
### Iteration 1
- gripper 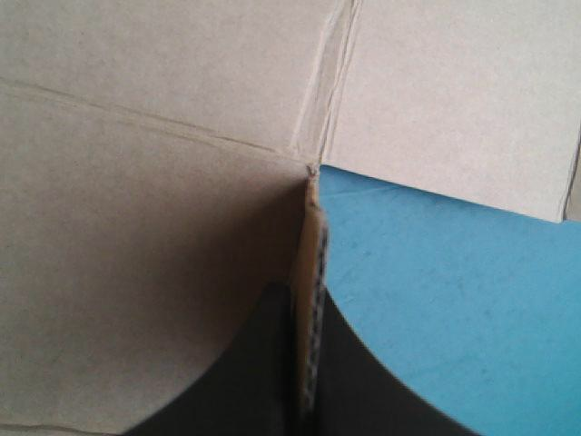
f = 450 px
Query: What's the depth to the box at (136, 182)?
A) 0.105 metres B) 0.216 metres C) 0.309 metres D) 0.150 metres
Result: D)
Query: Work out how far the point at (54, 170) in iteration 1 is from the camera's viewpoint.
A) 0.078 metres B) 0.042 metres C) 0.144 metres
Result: C)
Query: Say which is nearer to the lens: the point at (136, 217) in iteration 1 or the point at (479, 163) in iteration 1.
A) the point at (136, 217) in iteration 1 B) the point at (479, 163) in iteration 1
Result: A)

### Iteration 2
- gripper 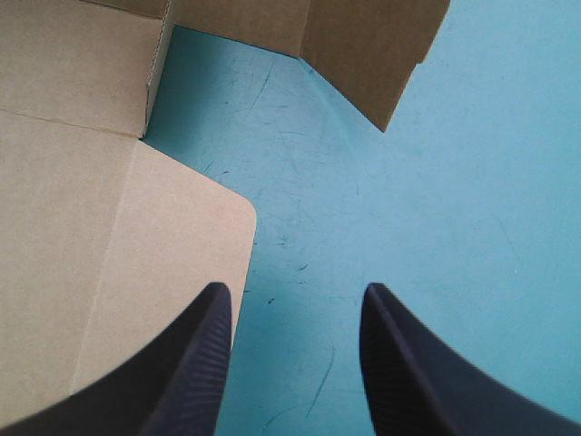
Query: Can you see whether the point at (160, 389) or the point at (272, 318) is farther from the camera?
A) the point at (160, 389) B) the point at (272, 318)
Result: B)
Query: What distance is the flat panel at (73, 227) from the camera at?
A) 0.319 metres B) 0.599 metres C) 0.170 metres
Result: A)
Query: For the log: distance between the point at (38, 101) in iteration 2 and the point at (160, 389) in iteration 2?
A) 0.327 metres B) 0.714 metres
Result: A)

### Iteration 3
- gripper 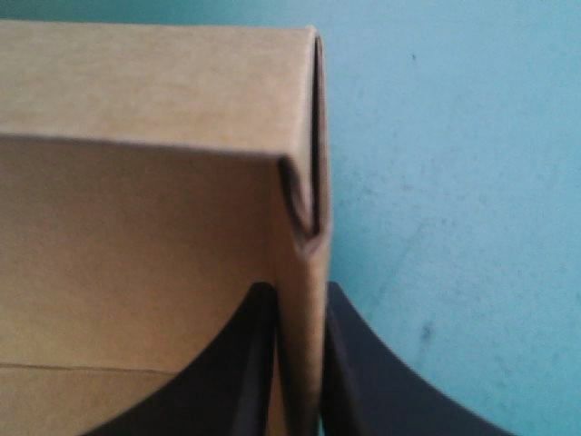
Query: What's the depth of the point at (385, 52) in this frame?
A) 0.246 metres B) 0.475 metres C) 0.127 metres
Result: A)

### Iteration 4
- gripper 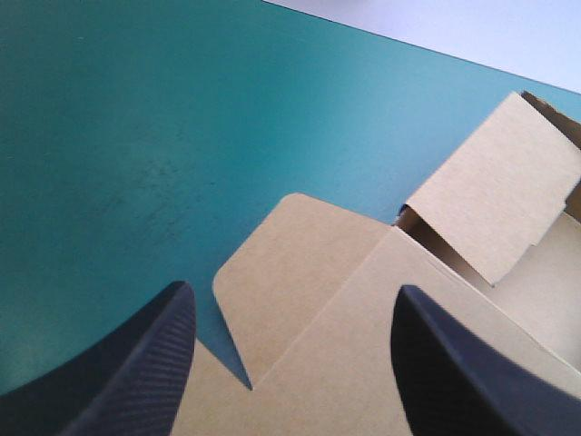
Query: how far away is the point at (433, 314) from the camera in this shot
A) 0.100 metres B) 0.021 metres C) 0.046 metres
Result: A)
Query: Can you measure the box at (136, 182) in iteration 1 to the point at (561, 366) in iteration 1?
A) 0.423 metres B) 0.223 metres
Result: B)
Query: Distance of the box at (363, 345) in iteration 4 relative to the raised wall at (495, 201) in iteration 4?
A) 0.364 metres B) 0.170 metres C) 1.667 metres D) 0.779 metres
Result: B)
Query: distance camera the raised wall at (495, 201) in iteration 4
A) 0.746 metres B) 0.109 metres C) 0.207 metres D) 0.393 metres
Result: D)
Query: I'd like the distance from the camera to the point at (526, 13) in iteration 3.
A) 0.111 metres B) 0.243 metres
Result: B)
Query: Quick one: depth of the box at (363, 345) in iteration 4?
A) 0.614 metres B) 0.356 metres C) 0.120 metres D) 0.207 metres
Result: B)
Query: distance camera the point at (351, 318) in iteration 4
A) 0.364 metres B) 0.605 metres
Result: A)
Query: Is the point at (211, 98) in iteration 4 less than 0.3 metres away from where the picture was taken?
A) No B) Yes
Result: A)
